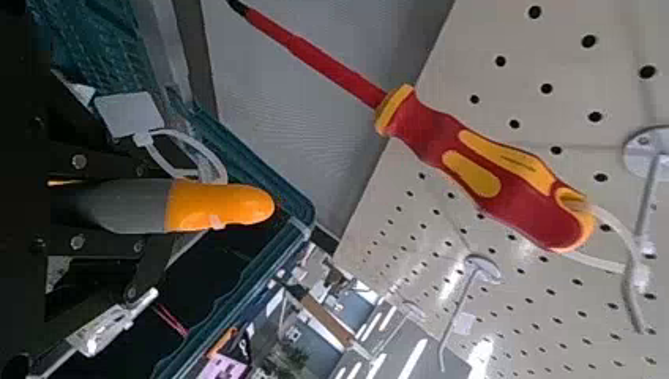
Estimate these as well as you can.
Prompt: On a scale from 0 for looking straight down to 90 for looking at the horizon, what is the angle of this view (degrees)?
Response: 59 degrees

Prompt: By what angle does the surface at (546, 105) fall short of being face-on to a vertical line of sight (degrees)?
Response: 0 degrees

